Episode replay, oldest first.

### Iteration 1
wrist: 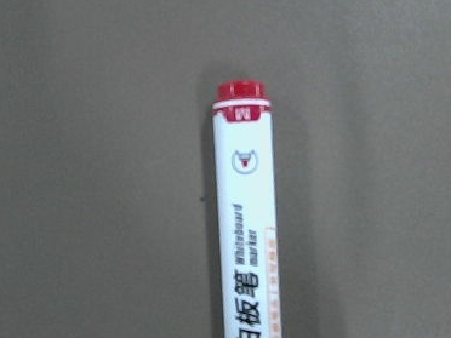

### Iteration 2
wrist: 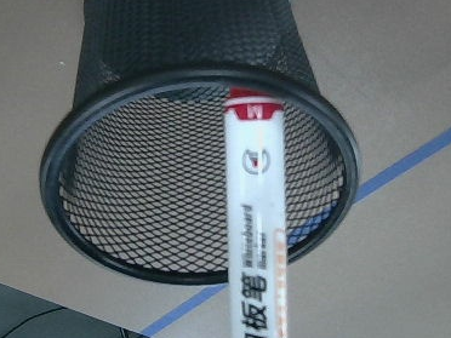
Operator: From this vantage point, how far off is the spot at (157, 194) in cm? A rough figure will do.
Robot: 21 centimetres
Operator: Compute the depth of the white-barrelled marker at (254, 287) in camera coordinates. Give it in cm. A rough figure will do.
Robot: 12 centimetres
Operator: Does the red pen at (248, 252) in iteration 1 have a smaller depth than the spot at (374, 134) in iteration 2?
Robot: yep
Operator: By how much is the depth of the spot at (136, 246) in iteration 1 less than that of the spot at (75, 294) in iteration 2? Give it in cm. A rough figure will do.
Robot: 24 centimetres
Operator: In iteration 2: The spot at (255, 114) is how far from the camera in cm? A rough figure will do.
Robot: 12 centimetres
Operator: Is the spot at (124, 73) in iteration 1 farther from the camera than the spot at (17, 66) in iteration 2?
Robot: nope
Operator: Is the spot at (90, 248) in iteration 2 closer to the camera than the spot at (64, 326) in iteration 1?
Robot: nope
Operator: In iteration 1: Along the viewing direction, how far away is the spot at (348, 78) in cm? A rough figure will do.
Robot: 16 centimetres
